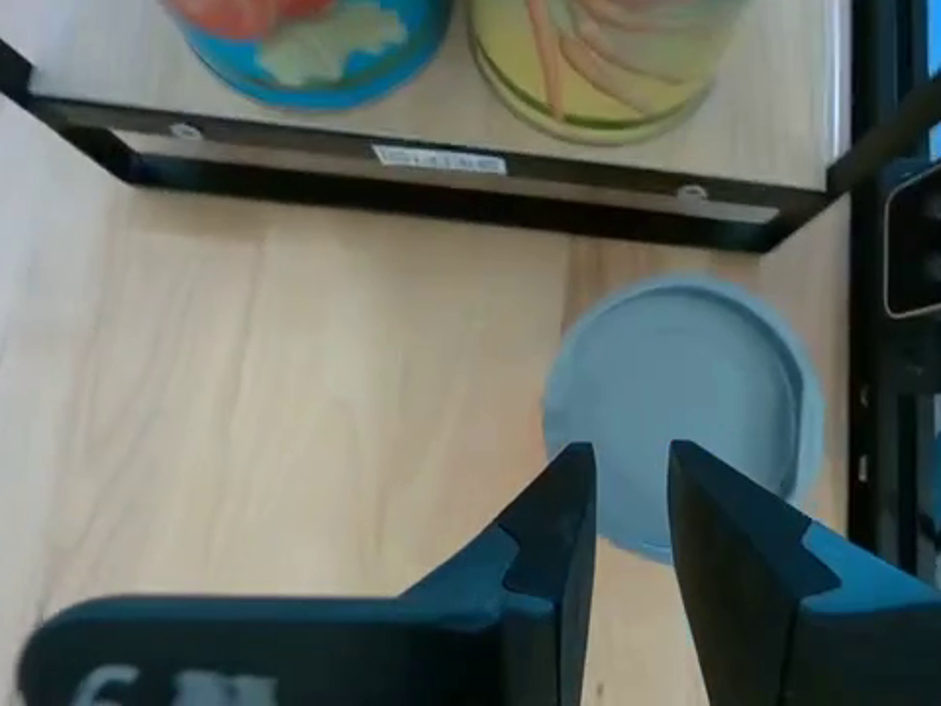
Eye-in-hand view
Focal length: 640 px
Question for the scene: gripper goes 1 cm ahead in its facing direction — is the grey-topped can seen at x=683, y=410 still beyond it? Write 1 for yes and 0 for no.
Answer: 1
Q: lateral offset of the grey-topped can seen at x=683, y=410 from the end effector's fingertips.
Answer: 16 mm to the right
